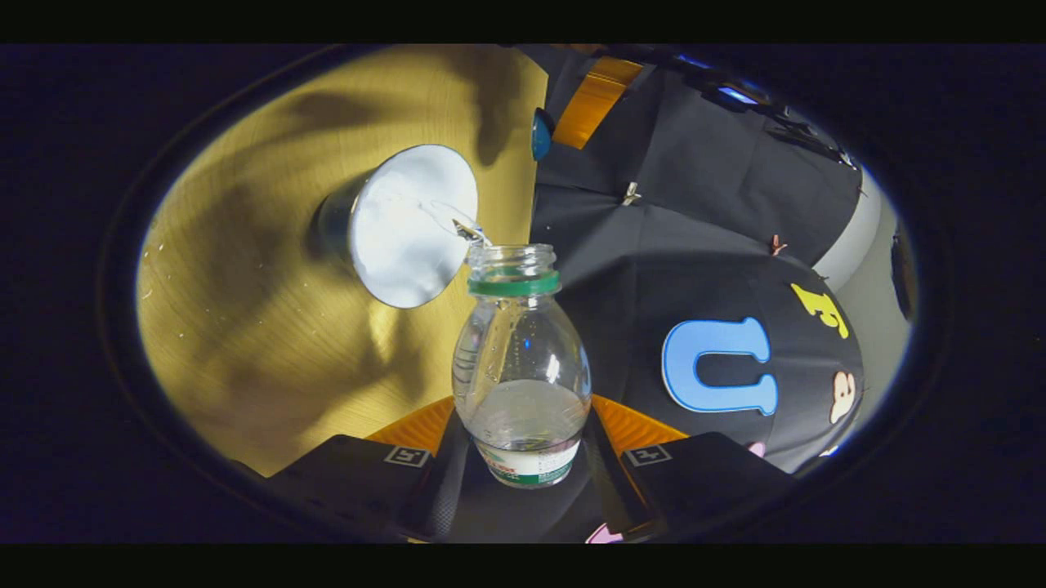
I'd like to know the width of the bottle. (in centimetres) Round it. 5 centimetres.
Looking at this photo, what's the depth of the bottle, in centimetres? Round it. 9 centimetres.
